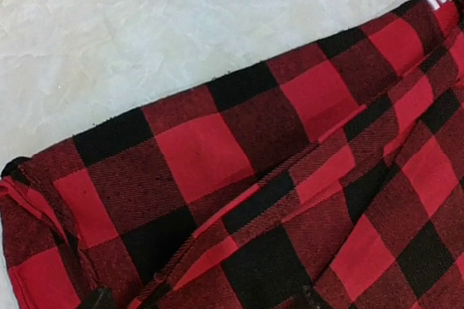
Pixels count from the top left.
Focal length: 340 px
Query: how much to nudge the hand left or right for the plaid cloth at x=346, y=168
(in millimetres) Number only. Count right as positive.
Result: +79
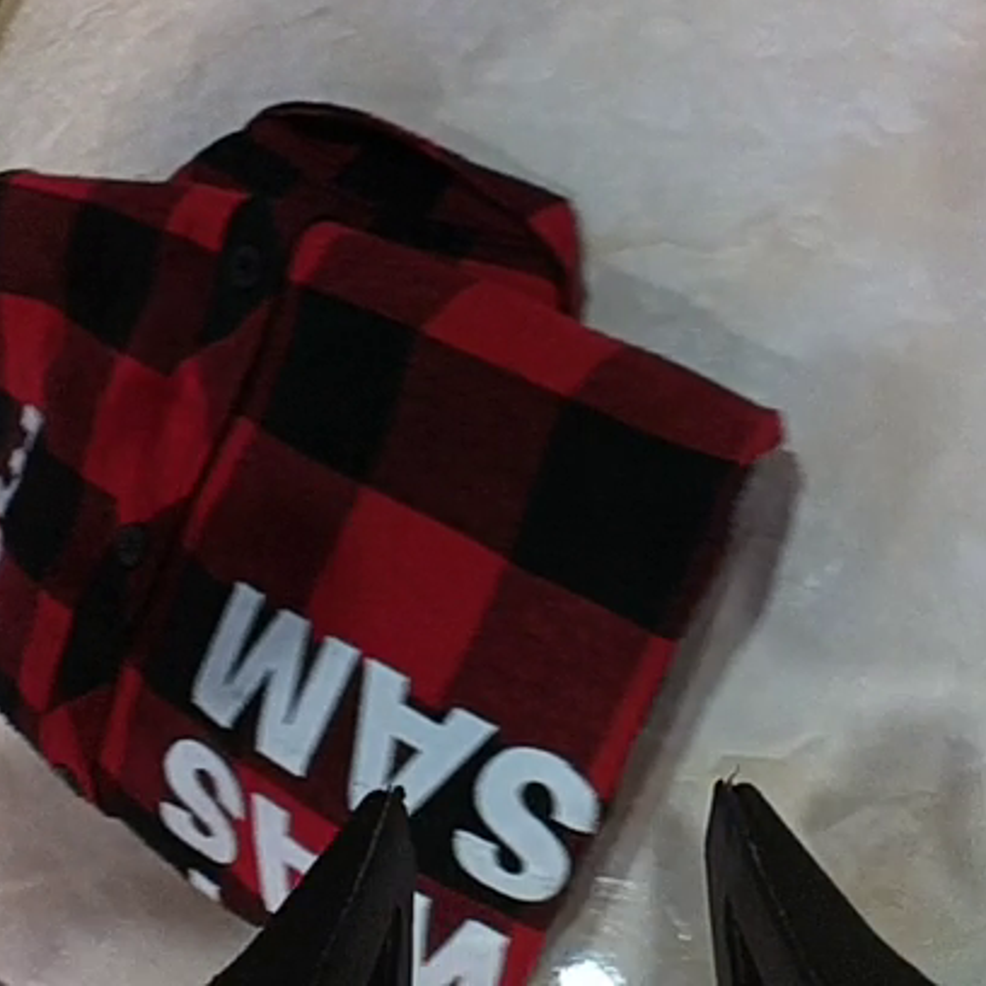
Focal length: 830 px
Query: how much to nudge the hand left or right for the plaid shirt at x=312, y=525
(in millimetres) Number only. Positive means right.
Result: -57
